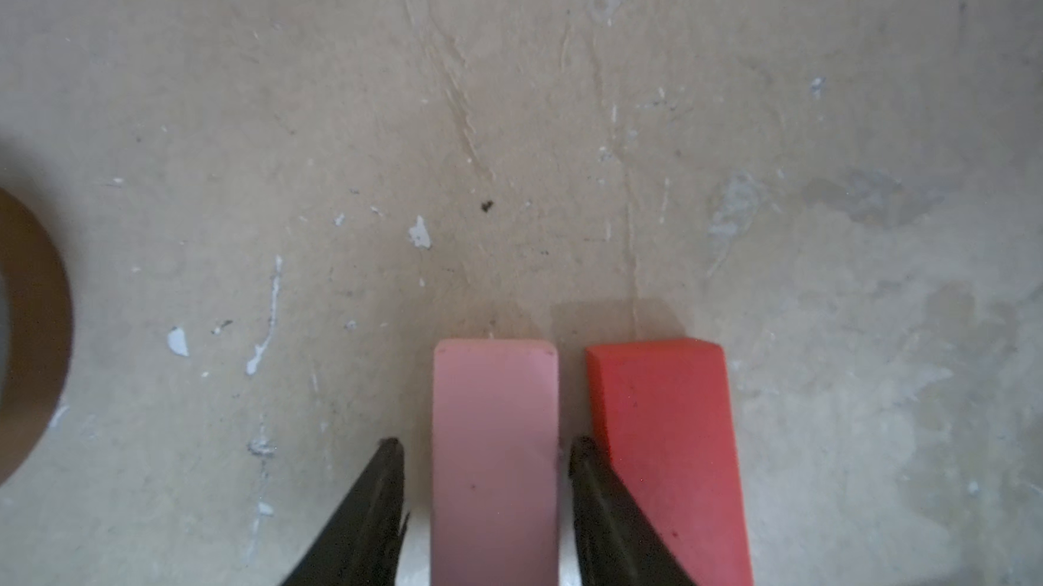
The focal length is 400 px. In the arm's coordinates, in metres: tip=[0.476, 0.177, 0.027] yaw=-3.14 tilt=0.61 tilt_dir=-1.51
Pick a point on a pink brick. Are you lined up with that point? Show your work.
Pink brick: at (494, 405)
Where the gripper would land if lowered straight down: (480, 463)
Gap right in the image ≈ 0.003 m
Gap up in the image ≈ 0.015 m
Image right, in the arm's axes = (cos(yaw), sin(yaw)) = (cos(-3.14), sin(-3.14)) = (-1.000, -0.002)
Image up, in the arm's axes = (-sin(yaw), cos(yaw)) = (0.002, -1.000)
Move = gap right × image right + gap up × image up = 0.003 × (-1.000, -0.002) + 0.015 × (0.002, -1.000) = (-0.003, -0.015) m
Target = tip + move = (0.476, 0.177) + (-0.003, -0.015) = (0.473, 0.162) m
Distance to move = √((-0.003)² + (-0.015)²) = 0.015 m
Lined up (within 0.02 m)? 0.015 < 0.02, so yes
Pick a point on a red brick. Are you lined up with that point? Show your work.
Red brick: at (667, 436)
Where the gripper would land if lowered straight down: (480, 463)
Gap right in the image ≈ 0.041 m
Gap up in the image ≈ 0.008 m
Image right, in the arm's axes = (cos(yaw), sin(yaw)) = (cos(-3.14), sin(-3.14)) = (-1.000, -0.002)
Image up, in the arm's axes = (-sin(yaw), cos(yaw)) = (0.002, -1.000)
Move = gap right × image right + gap up × image up = 0.041 × (-1.000, -0.002) + 0.008 × (0.002, -1.000) = (-0.041, -0.008) m
Target = tip + move = (0.476, 0.177) + (-0.041, -0.008) = (0.435, 0.169) m
Distance to move = √((-0.041)² + (-0.008)²) = 0.042 m
Lined up (within 0.02 m)? 0.042 ≥ 0.02, so no
